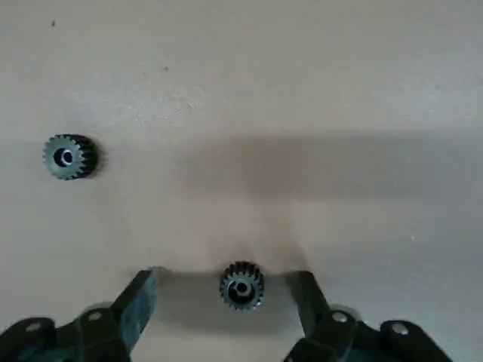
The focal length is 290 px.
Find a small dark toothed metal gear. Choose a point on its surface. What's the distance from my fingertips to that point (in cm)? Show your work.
Where the fingertips would meet: pixel (227, 280), depth: about 15.6 cm
Small dark toothed metal gear: pixel (71, 157), depth: about 14.1 cm
Ahead = object depth - fingertip depth = 14.1 - 15.6 = -1.5 cm
Right of the fingertips: about -7.5 cm
Down from the fingertips: about -6.4 cm
Straight-line distance = sqrt(ahead^2 + right^2 + down^2) = sqrt((-1.5)^2 + (-7.5)^2 + (-6.4)^2) = 10.0 cm
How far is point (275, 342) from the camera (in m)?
0.155
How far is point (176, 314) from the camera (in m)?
0.156
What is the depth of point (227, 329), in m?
0.155
